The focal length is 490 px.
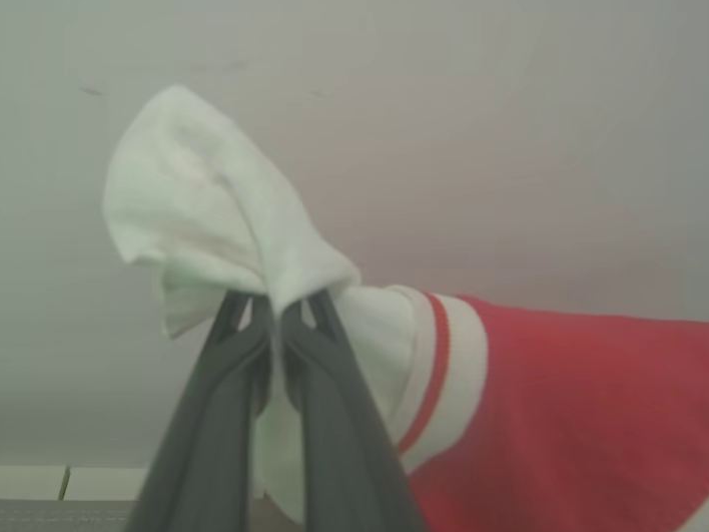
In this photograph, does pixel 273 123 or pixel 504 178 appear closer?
pixel 273 123

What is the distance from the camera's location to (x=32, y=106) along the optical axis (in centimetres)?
25.1

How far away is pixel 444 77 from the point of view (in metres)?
0.28

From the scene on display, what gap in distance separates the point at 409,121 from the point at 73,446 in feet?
1.25

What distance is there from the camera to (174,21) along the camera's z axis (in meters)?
0.24

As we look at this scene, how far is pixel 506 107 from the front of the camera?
29.0 cm

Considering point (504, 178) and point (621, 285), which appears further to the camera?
point (621, 285)

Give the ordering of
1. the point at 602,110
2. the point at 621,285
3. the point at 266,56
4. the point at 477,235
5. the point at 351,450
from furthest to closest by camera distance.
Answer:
the point at 621,285 > the point at 477,235 > the point at 602,110 > the point at 266,56 > the point at 351,450

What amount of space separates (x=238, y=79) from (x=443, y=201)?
14.8cm

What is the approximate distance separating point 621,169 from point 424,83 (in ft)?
0.48

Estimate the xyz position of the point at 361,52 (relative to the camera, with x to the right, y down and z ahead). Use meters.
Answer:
(0.003, -0.116, 0.260)

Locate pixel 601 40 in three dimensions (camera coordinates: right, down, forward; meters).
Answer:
(0.136, -0.125, 0.275)

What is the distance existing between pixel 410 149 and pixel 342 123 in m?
0.04

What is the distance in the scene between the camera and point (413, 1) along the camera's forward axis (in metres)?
0.25

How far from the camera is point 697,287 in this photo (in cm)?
39.6

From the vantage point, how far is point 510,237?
345 millimetres

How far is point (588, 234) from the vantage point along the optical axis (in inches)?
13.87
